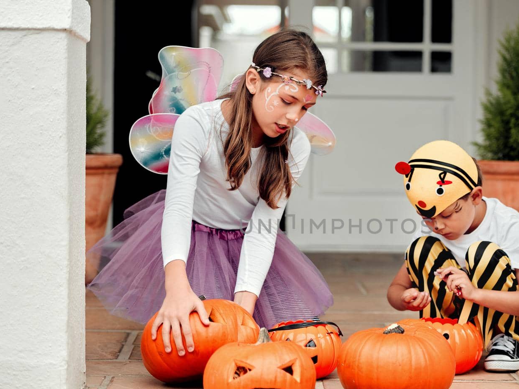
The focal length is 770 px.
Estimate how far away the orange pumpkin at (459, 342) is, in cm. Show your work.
Edge pixels: (427, 317), (463, 373)
Real span ≈ 22.4 cm
Span in the image = √((463 - 427)² + (373 - 317)²) = 67 px
Depth = focal length × real span / span in the image = 770 × 22.4 / 67 = 257.4 cm
